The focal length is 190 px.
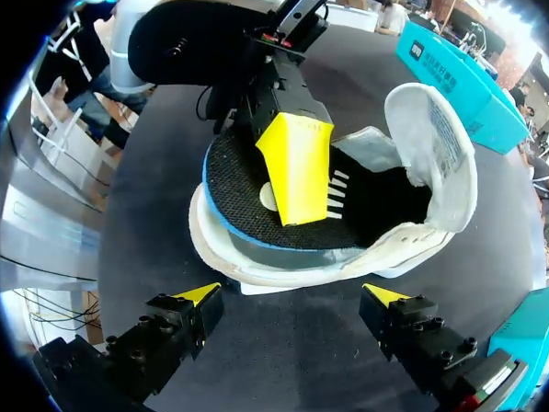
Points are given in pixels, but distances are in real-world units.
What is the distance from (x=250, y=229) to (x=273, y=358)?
0.169 meters

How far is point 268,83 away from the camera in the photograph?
0.073 metres

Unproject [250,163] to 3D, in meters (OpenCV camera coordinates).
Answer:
(-0.010, -0.017, 0.077)

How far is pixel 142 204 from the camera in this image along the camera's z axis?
22.3 cm

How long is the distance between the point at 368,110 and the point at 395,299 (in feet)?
0.964

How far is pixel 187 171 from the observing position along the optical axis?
23.5 cm

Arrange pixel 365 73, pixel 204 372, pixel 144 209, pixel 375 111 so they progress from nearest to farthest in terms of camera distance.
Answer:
pixel 204 372 < pixel 144 209 < pixel 375 111 < pixel 365 73

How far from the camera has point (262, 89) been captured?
2.91 inches

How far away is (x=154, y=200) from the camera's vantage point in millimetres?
224

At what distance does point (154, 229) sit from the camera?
0.209 meters

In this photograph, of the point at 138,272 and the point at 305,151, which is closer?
the point at 305,151

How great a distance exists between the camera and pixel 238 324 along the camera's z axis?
0.169 meters

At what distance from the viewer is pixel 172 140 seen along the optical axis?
0.848 feet

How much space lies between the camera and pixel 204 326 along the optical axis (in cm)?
8.0

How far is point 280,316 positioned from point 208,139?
0.790 ft

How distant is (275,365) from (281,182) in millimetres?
191

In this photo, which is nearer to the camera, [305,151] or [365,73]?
[305,151]

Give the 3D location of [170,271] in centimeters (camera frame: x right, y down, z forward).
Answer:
(-12.1, 7.3, 19.0)

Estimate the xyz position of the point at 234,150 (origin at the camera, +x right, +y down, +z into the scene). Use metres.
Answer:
(-0.017, -0.023, 0.077)

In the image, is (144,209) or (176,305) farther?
(144,209)

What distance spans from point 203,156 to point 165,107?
0.178 m

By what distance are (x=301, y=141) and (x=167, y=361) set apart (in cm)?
9.3

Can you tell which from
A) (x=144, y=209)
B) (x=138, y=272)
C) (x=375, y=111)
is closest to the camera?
(x=138, y=272)
